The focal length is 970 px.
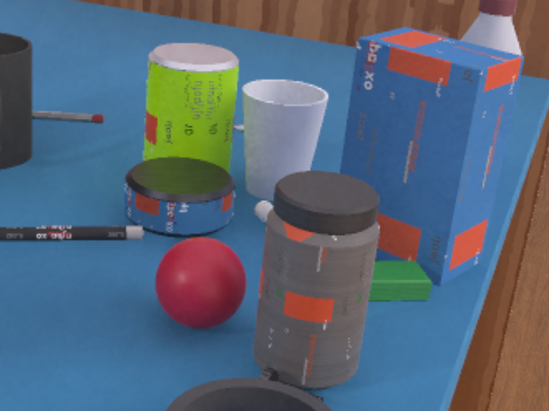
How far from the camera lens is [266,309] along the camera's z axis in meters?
0.55

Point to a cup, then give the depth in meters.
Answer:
(279, 131), 0.769 meters

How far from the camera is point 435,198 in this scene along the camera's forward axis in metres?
0.67

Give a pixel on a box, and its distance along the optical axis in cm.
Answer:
[430,143], 66.5 cm

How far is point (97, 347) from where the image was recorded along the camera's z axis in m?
0.57

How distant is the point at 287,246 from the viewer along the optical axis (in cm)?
52.0

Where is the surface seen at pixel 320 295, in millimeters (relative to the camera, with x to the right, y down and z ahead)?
(25, 49, 524)

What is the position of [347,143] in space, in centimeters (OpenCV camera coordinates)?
(5.3, -4.5, 70.9)

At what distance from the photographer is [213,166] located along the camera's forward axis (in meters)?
0.76

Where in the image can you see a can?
[179,196]

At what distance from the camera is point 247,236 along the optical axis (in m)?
0.73

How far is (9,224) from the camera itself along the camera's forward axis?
0.71 m

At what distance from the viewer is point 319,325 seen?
53.1cm
